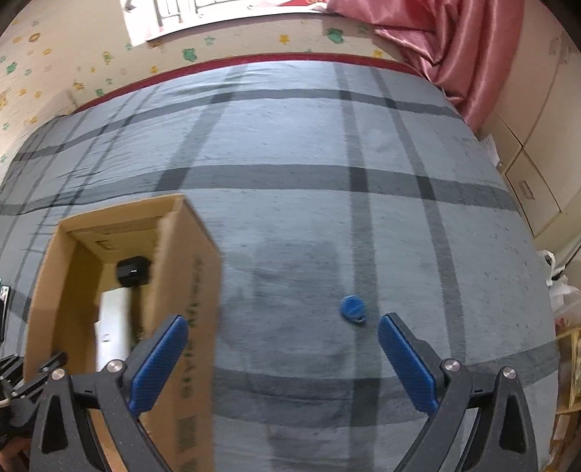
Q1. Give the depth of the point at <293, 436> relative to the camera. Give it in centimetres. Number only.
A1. 17

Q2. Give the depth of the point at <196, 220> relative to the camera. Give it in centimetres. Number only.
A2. 21

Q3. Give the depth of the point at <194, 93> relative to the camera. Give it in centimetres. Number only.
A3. 55

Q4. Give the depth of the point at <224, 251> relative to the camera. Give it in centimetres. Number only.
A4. 28

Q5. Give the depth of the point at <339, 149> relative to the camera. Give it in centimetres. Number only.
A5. 38

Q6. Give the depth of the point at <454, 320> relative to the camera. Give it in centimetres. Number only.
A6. 22

